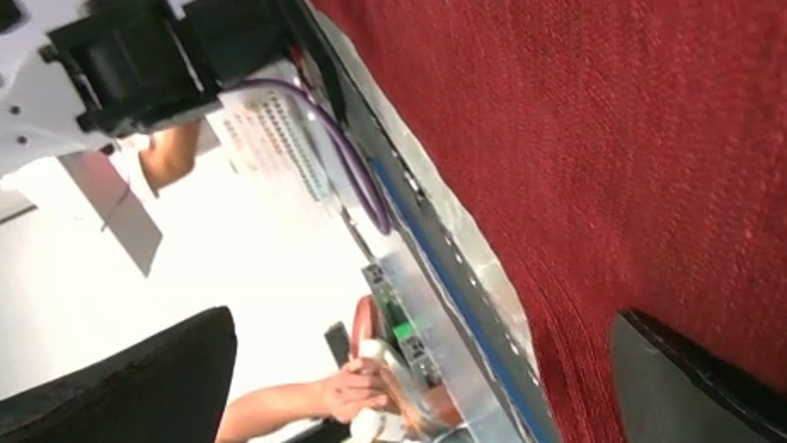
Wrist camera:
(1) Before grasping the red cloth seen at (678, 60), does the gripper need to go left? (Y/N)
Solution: N
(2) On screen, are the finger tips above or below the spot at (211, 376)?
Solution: above
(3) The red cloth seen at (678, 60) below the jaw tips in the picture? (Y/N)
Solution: N
